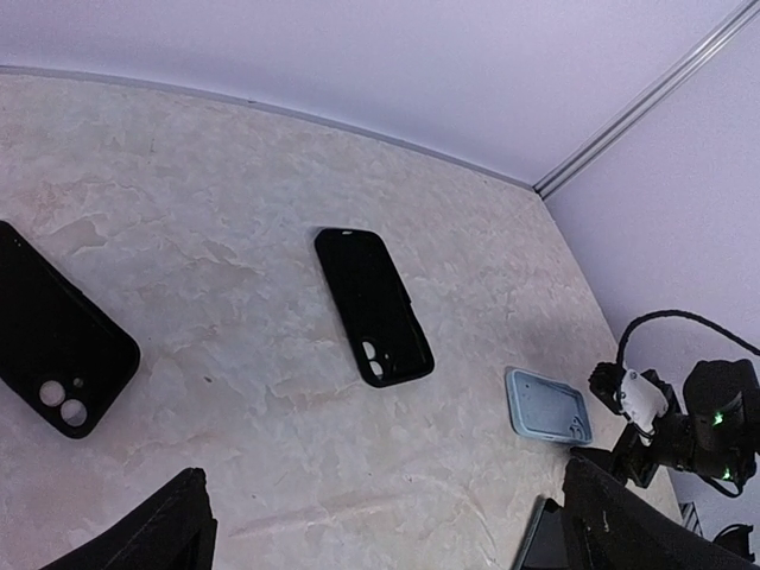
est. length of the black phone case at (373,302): 152 mm
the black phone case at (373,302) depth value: 373 mm
